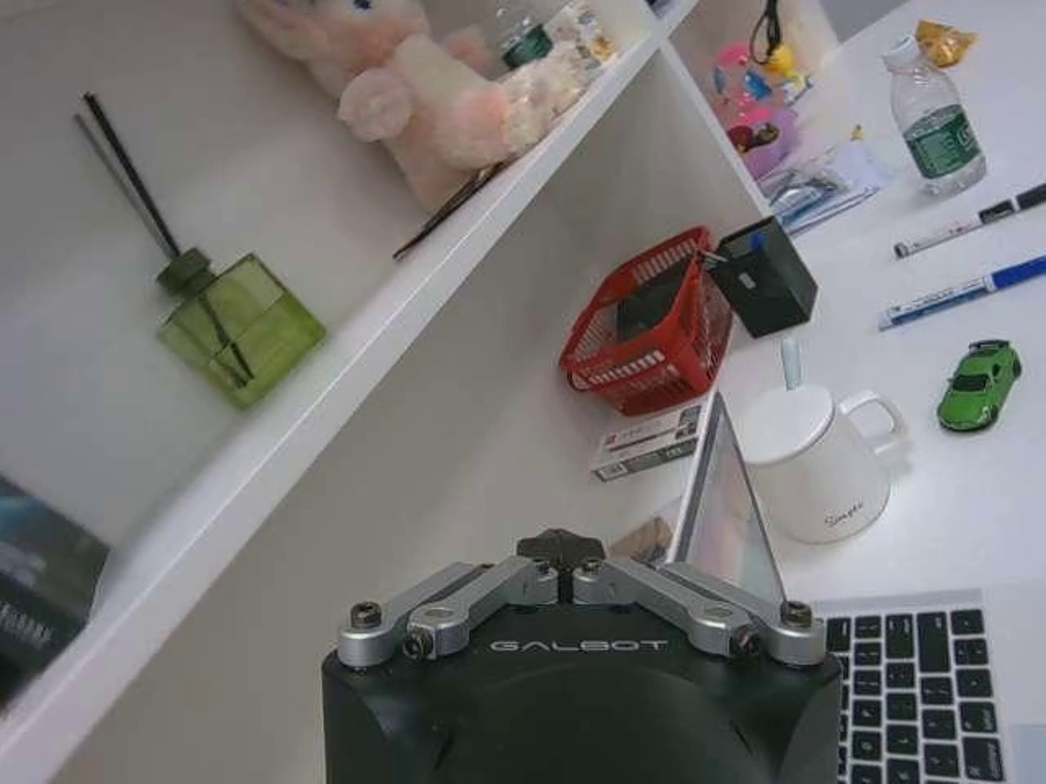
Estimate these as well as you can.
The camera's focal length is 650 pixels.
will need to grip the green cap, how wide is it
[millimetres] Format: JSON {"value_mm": 39}
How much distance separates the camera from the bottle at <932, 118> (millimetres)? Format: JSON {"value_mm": 677}
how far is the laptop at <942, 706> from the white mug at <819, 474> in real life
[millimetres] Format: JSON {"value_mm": 152}
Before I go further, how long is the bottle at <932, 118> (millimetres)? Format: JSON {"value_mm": 178}
